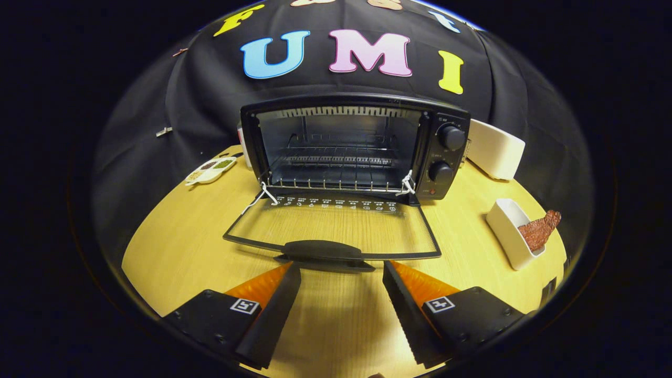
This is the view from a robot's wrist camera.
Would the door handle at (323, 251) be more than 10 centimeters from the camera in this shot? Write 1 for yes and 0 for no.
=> 1
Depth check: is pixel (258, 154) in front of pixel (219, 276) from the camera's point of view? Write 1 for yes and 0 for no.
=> 0
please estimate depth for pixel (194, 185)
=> It's 37 centimeters away.
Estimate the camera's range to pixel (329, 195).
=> The depth is 28 centimeters.
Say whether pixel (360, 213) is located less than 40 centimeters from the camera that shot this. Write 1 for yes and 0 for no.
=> 1
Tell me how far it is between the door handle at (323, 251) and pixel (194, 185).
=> 48 centimeters
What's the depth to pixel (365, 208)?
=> Close to 27 centimeters.
